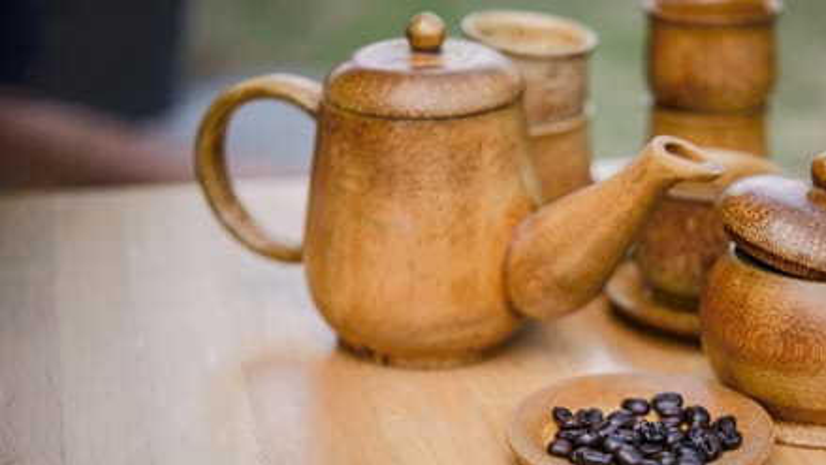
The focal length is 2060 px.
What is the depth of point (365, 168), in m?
0.758
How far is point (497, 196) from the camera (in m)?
0.769
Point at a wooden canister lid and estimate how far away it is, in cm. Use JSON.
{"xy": [813, 224], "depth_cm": 71.1}
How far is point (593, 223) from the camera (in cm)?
75.5
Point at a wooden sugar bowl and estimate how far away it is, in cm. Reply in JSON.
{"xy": [825, 311], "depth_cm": 70.4}
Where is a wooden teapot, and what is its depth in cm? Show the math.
Location: (437, 202)
Edges: (196, 145), (629, 243)
Size in pixels = √((629 - 196)² + (243 - 145)²) = 444 px
Actual size ≈ 16.5 cm
Depth = focal length × actual size / size in pixels = 2060 × 16.5 / 444 = 76.6 cm
